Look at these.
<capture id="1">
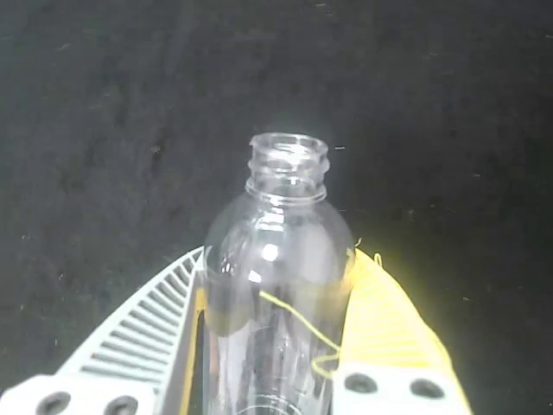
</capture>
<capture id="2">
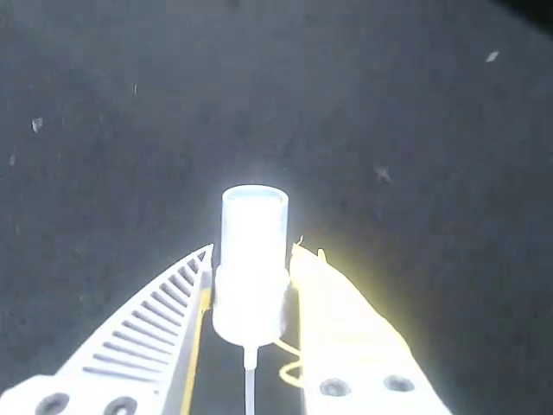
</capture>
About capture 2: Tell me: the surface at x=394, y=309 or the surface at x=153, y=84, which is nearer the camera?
The surface at x=394, y=309 is nearer the lens.
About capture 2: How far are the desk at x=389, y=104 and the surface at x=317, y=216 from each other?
About 105 millimeters, straight-line.
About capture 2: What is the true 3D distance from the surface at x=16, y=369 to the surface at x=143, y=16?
Somewhere around 257 millimeters.
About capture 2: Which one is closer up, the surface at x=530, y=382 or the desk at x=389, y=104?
The nearer one is the surface at x=530, y=382.
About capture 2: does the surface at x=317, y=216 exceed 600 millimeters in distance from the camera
no
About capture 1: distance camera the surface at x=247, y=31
The camera is 170 millimeters from the surface at x=247, y=31.
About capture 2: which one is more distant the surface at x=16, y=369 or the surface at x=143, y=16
My answer is the surface at x=143, y=16.
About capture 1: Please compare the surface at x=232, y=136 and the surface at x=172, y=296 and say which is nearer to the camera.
The surface at x=172, y=296 is in front.
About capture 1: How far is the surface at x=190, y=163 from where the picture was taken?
The depth is 184 millimeters.
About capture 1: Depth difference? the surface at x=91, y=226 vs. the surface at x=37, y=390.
It's 126 millimeters deeper.
